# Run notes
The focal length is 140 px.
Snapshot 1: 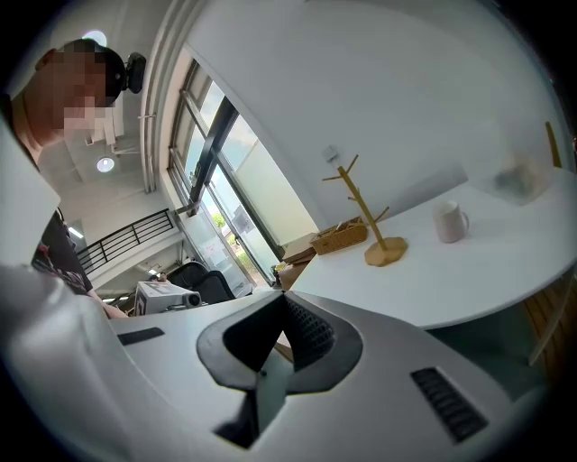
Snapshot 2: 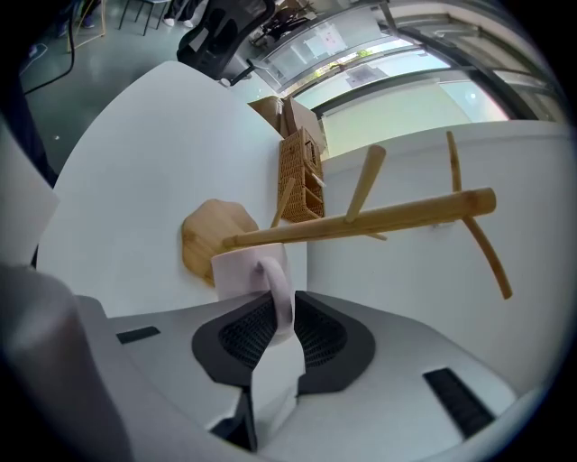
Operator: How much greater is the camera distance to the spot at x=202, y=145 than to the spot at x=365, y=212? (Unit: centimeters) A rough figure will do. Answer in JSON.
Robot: {"value_cm": 12}
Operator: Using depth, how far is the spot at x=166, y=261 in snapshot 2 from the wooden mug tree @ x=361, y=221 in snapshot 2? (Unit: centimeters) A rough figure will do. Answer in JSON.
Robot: {"value_cm": 25}
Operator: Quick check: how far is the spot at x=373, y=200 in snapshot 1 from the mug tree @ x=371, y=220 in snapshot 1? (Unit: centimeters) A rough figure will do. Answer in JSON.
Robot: {"value_cm": 46}
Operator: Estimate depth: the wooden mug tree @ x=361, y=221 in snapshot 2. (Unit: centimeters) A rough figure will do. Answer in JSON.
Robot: {"value_cm": 10}
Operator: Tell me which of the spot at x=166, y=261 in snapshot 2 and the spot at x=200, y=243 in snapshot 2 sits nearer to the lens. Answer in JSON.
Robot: {"value": "spot at x=166, y=261 in snapshot 2"}
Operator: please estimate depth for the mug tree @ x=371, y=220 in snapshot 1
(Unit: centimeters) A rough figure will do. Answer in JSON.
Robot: {"value_cm": 41}
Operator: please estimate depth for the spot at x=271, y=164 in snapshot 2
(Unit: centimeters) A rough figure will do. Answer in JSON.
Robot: {"value_cm": 39}
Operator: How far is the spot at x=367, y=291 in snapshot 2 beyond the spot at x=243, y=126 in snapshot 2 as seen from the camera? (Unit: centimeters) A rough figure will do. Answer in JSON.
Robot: {"value_cm": 13}
